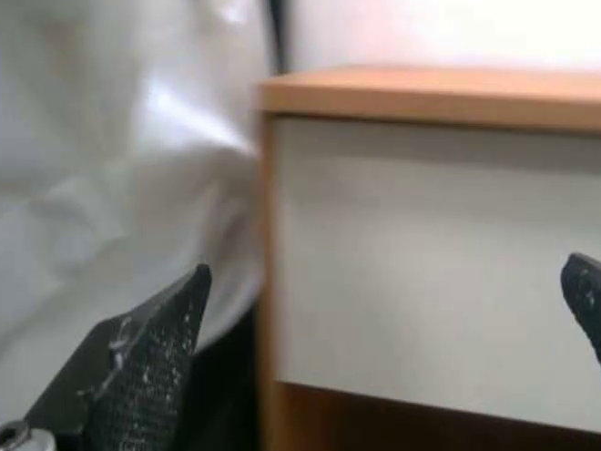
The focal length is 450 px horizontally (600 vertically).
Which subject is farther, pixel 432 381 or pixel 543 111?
pixel 432 381

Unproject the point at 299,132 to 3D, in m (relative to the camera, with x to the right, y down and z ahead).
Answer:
(0.000, -0.046, 0.297)

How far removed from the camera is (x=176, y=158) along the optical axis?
0.297m

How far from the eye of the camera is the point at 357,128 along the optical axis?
0.932 ft

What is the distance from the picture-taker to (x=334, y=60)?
1.971 ft

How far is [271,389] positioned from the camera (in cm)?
35.1

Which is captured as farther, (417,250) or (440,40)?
(440,40)

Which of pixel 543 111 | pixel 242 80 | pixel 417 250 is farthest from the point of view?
pixel 242 80

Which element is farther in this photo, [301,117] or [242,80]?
[242,80]

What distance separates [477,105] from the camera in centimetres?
24.3

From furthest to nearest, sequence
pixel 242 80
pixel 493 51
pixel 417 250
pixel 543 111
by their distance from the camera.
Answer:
1. pixel 493 51
2. pixel 242 80
3. pixel 417 250
4. pixel 543 111

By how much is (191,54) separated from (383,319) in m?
0.196

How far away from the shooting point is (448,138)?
26.7 cm

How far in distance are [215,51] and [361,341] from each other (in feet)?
0.661

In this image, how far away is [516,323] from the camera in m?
0.276

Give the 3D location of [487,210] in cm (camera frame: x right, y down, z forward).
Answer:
(11.9, -0.7, 26.8)

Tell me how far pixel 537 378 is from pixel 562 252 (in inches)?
2.68

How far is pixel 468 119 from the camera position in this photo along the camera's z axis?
24.7cm

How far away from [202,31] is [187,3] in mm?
20

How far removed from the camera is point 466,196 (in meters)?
0.270

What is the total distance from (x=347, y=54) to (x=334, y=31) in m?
0.028

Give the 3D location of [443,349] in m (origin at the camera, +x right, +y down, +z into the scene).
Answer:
(0.099, 0.065, 0.297)

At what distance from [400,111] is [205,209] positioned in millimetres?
154
